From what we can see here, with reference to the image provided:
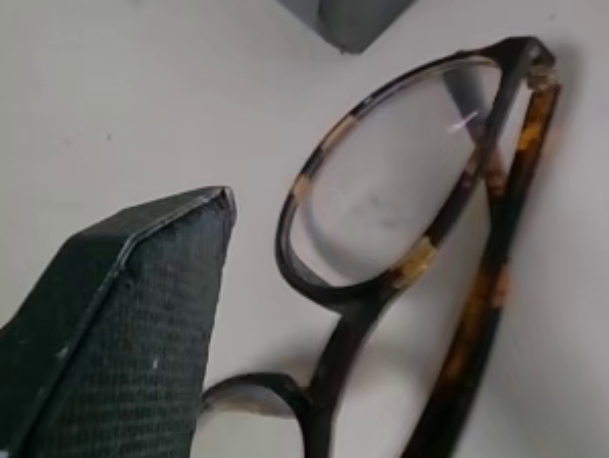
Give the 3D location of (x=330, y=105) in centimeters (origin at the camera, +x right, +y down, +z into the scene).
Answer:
(0.6, -2.7, 17.4)

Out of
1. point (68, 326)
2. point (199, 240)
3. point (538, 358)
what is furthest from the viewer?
point (538, 358)

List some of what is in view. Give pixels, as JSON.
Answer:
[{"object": "glasses", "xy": [401, 260]}]

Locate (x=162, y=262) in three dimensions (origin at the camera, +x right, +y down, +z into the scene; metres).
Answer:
(-0.014, 0.003, 0.083)

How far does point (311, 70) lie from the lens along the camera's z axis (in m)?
0.179

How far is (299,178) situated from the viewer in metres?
0.165

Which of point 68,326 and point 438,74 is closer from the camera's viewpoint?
point 68,326

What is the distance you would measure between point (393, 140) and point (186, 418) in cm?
9.0

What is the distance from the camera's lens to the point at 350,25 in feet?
0.549

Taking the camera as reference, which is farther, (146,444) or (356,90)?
(356,90)

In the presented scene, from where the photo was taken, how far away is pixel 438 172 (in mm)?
159

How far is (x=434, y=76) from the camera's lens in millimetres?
168

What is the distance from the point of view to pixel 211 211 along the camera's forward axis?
0.099m

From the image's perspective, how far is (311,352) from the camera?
0.152 metres

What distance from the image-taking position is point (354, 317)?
149 mm

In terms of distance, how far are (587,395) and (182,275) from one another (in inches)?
3.04

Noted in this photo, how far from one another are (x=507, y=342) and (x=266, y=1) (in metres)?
0.099
